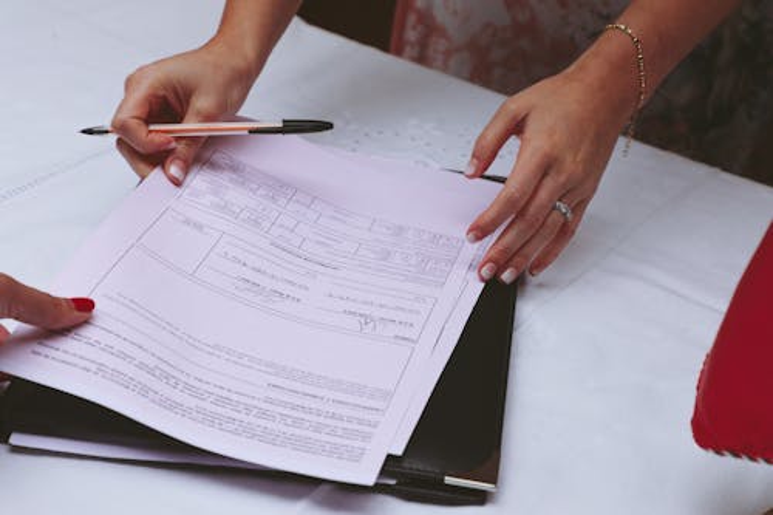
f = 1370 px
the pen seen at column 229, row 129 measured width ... 0.7 cm.
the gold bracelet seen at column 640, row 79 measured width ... 0.4 cm.
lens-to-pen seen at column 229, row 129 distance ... 76.2 cm.
